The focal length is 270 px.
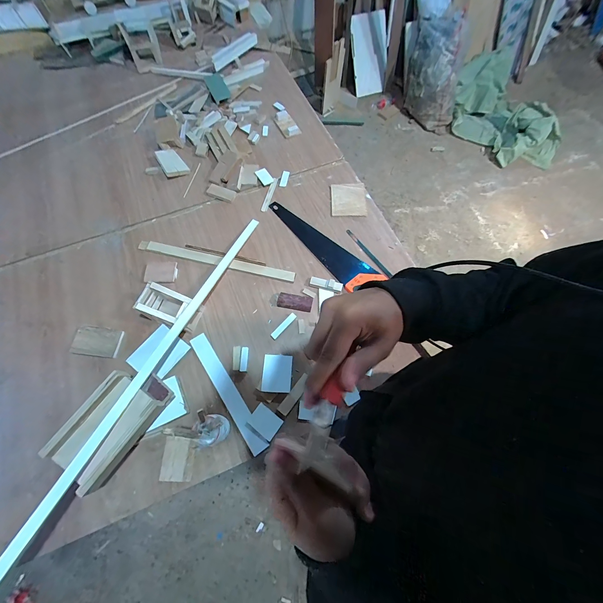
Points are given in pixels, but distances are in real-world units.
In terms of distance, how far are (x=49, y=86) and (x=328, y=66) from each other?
1.857 metres

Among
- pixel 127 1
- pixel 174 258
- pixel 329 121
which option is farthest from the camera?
pixel 329 121

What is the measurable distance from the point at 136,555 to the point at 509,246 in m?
2.590

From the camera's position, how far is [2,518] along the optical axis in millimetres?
595

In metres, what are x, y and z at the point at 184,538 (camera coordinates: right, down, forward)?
(-0.517, 1.047, 1.175)

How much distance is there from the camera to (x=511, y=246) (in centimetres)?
174.8

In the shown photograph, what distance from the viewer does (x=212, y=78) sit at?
1.168 m

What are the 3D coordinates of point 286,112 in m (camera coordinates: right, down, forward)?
(-0.059, -0.764, 1.077)

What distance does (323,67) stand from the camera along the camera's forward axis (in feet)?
7.298

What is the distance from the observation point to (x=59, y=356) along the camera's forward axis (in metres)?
0.717

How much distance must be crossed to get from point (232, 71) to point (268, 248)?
3.165 feet

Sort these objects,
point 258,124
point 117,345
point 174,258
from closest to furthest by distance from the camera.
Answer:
point 117,345 → point 174,258 → point 258,124

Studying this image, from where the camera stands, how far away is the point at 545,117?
1.972 m

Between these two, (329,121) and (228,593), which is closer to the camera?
(228,593)

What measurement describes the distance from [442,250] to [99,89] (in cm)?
200.5

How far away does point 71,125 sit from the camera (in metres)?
1.158

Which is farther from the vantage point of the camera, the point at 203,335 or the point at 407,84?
the point at 407,84

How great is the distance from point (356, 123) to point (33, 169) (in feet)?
6.907

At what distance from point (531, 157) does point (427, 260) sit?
1.285 m

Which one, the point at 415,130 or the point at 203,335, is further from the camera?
the point at 415,130

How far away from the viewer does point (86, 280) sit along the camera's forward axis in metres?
0.791

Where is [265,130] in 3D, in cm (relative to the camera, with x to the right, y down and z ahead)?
(-14.2, -67.7, 105.6)

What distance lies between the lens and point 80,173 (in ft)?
3.271
